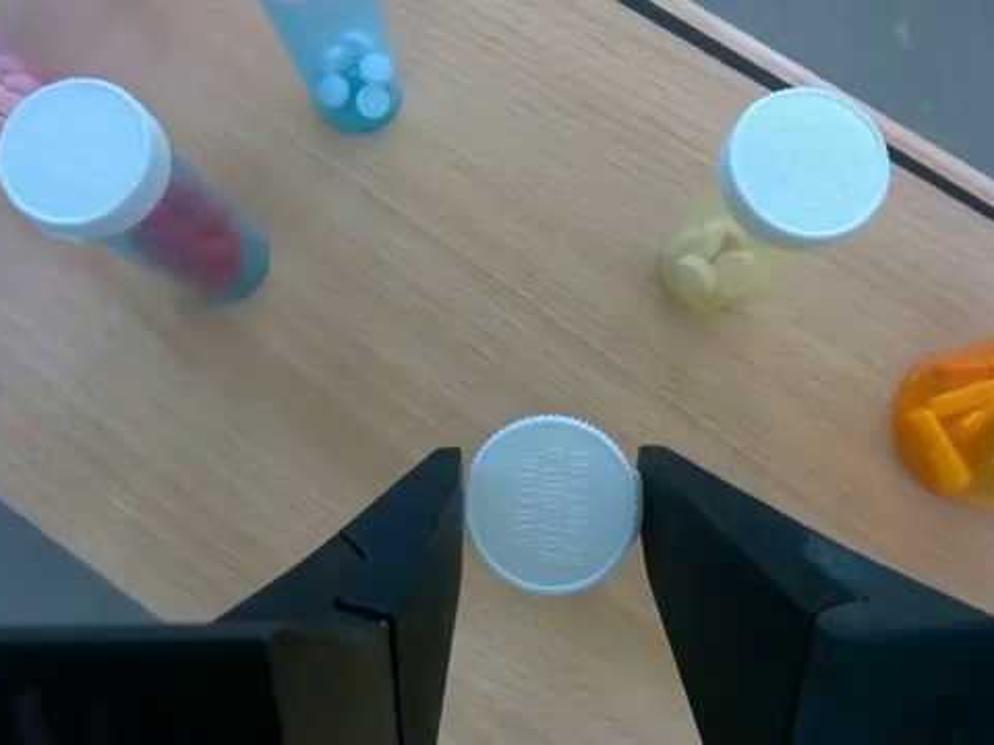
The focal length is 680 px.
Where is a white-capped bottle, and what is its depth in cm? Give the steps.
Location: (553, 503)
Edges: (552, 414), (552, 592)
Size in pixels = 592 - 414 = 178 px
True size: about 2.5 cm
Depth = focal length * true size / size in pixels = 680 * 2.5 / 178 = 9.6 cm
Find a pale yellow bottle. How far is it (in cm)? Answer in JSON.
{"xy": [802, 168], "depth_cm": 10.8}
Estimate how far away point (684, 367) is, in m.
0.163
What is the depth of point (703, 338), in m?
0.164
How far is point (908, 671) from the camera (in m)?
0.046
